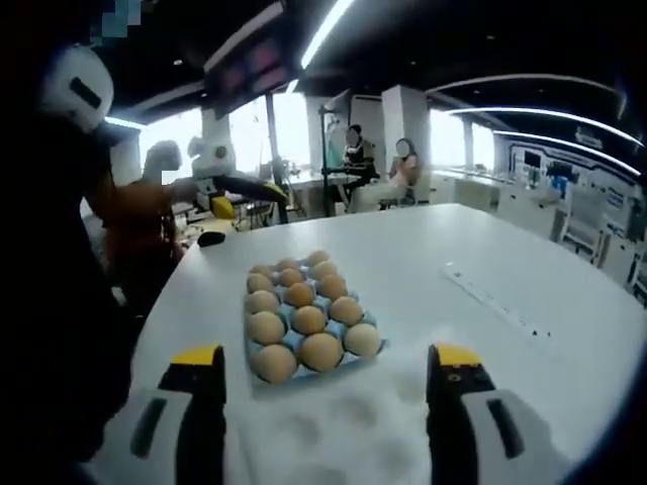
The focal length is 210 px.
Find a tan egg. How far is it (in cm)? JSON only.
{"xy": [308, 320], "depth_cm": 22.2}
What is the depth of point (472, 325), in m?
0.24
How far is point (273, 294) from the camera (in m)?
0.29
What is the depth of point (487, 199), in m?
2.40
